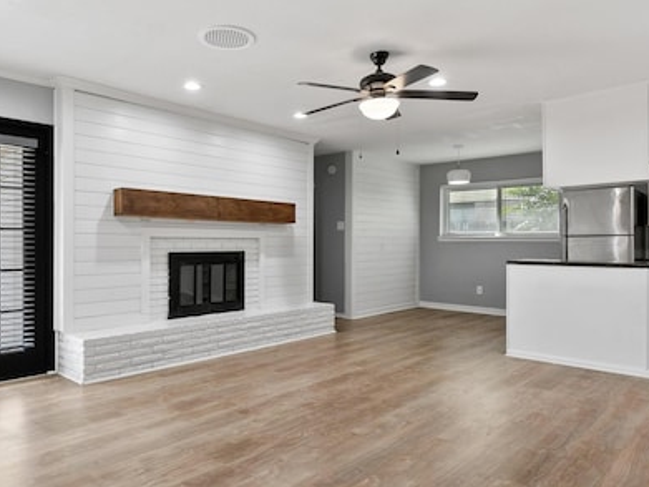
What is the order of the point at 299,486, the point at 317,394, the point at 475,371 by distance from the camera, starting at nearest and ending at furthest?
the point at 299,486
the point at 317,394
the point at 475,371

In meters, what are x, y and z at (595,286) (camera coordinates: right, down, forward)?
(2.52, 0.42, 5.07)

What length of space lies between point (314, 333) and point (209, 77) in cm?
342

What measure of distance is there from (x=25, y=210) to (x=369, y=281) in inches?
211

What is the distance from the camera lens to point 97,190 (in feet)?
15.2

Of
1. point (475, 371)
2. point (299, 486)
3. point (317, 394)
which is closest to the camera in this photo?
point (299, 486)

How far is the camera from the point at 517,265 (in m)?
5.51

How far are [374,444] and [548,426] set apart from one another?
1225mm

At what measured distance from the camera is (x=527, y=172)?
8.38 meters

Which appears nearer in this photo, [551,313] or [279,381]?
[279,381]

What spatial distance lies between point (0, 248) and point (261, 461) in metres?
3.08

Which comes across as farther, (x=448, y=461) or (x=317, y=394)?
(x=317, y=394)

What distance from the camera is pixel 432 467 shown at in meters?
2.75

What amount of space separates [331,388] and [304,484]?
1.68m

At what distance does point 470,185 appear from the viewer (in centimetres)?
894

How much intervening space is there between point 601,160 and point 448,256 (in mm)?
4071

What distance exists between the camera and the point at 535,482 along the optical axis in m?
2.63

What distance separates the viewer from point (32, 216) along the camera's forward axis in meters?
4.37

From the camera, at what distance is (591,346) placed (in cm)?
506

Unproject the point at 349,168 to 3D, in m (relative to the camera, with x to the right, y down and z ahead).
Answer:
(0.35, -1.16, 8.09)

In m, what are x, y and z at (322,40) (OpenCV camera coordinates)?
(-0.03, -1.46, 3.74)

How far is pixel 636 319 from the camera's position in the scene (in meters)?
4.84

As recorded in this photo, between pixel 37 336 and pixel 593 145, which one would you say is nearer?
pixel 37 336
